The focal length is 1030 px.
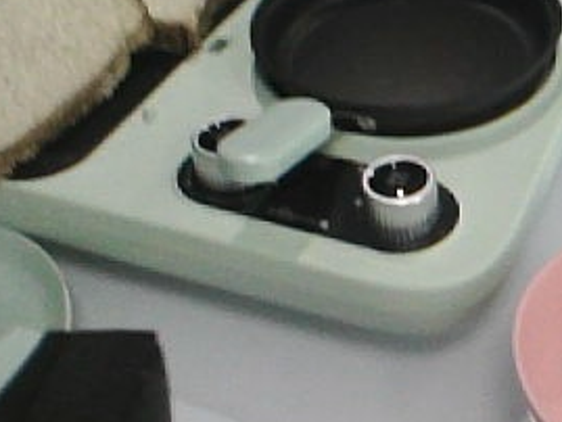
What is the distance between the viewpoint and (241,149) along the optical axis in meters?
0.425

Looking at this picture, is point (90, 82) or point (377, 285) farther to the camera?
point (90, 82)

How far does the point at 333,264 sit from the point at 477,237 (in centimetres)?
6.2

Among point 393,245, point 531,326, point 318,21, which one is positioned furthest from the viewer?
point 318,21

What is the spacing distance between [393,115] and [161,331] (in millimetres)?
147

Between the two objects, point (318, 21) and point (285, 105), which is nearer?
point (285, 105)

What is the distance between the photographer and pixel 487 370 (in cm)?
45.1

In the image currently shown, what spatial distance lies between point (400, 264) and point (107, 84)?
0.629ft

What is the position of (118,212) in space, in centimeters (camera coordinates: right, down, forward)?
(-7.1, 0.0, 47.1)

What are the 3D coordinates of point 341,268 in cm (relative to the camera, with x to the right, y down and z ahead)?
(2.5, 2.4, 42.7)

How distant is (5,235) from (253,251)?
14.6cm

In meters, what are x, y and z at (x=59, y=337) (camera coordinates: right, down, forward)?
(-0.024, 0.013, 0.117)

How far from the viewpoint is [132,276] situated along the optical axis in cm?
52.2

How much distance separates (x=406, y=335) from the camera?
1.454ft

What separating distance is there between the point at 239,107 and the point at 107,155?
0.068 meters

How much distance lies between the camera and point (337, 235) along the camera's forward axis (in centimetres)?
44.1

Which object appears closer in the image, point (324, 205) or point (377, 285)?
point (377, 285)

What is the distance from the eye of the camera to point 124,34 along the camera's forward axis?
0.538 meters

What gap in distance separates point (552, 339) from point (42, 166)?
0.249 m

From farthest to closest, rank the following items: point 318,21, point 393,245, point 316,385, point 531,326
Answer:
point 318,21 > point 316,385 > point 393,245 > point 531,326

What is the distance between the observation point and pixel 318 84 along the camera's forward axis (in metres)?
0.527

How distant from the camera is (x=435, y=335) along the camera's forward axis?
1.543 feet

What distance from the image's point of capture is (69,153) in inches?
19.90
